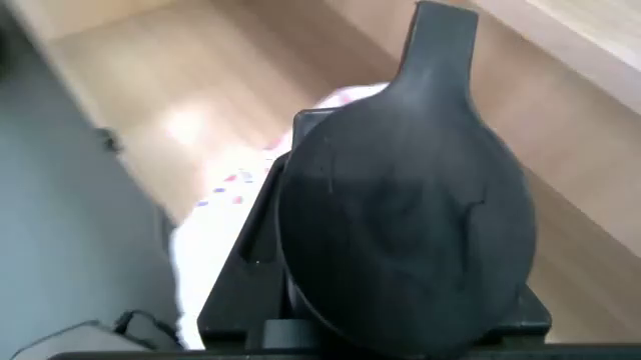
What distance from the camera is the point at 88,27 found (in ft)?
1.702

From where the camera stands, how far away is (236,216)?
0.987 ft

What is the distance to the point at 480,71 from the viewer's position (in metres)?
0.441

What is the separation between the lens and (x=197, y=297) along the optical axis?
25.9cm
